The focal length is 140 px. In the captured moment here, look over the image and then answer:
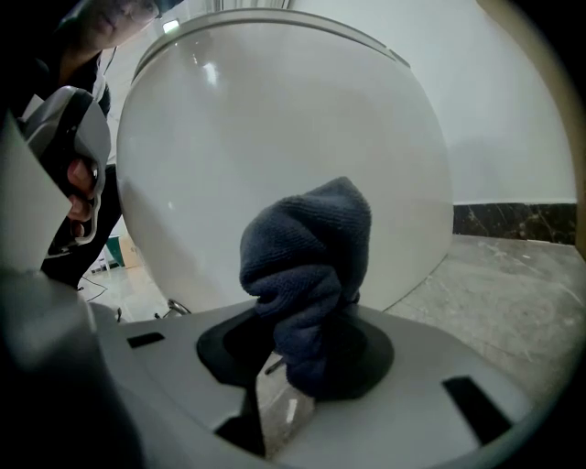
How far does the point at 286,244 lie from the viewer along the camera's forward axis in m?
0.072

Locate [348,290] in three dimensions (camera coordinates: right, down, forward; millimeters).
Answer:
(37, 43, 91)

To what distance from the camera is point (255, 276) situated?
0.077 meters

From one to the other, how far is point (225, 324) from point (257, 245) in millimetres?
46

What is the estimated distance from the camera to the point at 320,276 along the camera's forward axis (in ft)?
0.244

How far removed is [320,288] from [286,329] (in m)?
0.035

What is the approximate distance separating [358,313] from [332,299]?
0.71 inches

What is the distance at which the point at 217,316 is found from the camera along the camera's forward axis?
0.064 m

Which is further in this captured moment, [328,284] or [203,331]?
[328,284]

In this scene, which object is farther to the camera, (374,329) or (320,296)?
(320,296)

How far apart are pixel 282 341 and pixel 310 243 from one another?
6.7cm

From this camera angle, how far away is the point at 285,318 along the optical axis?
76mm

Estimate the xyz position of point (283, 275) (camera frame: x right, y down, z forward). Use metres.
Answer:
(-0.007, 0.023, 0.071)

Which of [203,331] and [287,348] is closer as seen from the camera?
[203,331]

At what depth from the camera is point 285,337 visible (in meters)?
0.075

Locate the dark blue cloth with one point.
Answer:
[308, 267]

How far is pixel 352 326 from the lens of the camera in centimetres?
6.2

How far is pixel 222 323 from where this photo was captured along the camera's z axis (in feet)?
0.192
